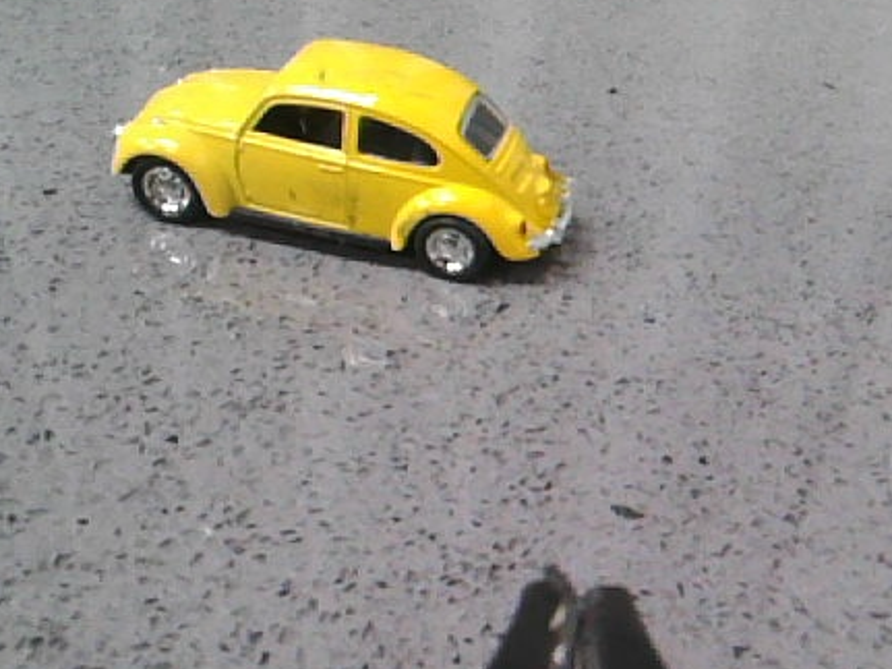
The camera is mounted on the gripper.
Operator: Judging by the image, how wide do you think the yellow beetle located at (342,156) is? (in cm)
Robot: approx. 4.6 cm
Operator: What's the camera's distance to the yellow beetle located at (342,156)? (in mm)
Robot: approx. 232 mm
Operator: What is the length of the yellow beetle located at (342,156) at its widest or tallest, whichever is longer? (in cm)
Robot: approx. 10.5 cm
